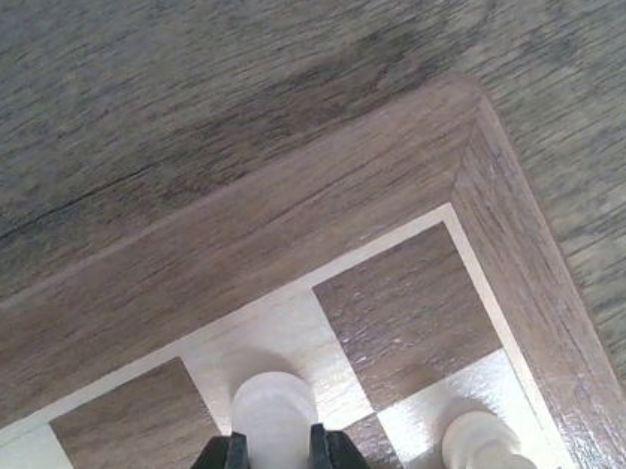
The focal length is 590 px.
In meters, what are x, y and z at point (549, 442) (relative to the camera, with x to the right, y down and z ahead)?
(0.051, 0.045, 0.128)

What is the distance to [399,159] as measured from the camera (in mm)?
123

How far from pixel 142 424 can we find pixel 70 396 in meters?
0.016

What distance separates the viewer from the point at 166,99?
0.463 feet

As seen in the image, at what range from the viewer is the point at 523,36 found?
0.496ft

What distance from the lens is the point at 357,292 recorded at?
0.403ft

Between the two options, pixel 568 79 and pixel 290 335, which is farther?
pixel 568 79

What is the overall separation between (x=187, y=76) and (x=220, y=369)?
71mm

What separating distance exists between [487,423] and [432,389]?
0.50 inches

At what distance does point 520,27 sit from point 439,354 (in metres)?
0.085

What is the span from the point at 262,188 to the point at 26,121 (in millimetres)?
64

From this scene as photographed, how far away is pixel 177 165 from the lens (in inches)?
5.59

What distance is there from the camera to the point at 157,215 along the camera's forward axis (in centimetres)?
14.2

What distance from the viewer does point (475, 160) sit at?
0.125 m

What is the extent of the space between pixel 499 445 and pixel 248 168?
3.27 inches

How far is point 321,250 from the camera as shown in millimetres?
122

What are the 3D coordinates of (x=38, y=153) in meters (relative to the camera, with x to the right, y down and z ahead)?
(-0.067, -0.020, 0.138)

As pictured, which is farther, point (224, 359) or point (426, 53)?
point (426, 53)

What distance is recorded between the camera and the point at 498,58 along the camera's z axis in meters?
0.150

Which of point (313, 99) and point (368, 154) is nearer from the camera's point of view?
point (368, 154)

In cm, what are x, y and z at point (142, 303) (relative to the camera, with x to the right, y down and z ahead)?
(-3.5, 1.4, 11.8)
